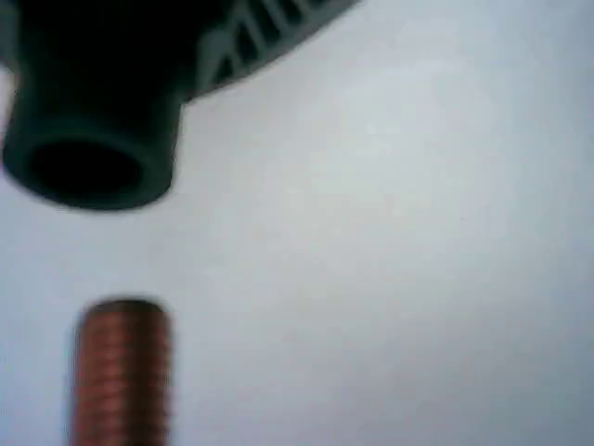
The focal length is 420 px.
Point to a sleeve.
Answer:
(87, 163)

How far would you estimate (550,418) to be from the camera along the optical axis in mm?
216

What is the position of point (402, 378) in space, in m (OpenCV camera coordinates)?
(0.059, 0.086, 0.224)

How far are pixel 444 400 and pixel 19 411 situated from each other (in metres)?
0.206

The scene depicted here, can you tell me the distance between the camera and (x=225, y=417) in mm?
203

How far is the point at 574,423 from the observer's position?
0.708 feet

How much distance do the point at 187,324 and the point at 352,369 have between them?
0.093 m

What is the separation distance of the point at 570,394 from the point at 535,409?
0.023 metres

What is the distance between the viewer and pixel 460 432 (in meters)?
0.209

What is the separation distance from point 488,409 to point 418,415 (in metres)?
0.038

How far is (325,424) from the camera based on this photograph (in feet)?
0.677

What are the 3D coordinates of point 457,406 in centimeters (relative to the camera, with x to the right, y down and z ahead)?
(8.4, 9.7, 21.6)

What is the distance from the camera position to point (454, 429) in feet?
0.687

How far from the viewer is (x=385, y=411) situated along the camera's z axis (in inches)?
8.37

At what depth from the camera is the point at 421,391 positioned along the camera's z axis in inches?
8.65
